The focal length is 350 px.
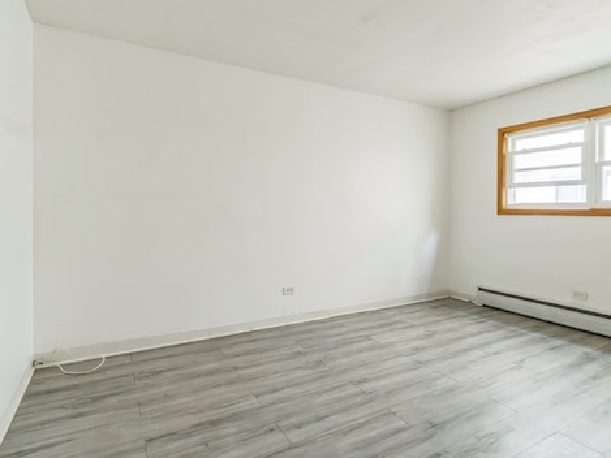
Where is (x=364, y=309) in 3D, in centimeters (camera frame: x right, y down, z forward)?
(79, 104, 448)

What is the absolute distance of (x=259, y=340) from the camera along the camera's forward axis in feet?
11.5

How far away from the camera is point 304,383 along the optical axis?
2.61m

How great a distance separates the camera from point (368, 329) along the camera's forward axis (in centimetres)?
377

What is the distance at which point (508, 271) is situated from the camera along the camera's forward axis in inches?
172

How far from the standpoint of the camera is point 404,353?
3.12 meters

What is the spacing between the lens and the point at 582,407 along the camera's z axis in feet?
7.06

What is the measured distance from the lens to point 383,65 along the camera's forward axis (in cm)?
347

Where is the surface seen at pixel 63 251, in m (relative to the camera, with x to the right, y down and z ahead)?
(-1.96, 0.18, 3.03)

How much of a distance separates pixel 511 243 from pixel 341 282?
2.28 metres

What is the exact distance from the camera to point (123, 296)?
10.6ft

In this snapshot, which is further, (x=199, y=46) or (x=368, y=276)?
(x=368, y=276)

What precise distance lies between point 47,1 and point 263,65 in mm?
1714

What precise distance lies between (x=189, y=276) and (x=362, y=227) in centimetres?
215

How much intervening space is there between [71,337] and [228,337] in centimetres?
129

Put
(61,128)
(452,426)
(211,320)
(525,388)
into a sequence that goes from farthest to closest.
(211,320), (61,128), (525,388), (452,426)

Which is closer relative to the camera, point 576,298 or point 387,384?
point 387,384

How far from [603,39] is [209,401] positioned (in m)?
4.25

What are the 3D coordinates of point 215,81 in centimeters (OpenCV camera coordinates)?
(-87, -148, 350)

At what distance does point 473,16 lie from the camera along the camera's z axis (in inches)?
97.5

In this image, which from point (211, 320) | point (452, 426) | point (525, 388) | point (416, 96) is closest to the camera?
point (452, 426)

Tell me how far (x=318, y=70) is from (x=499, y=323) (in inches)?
139
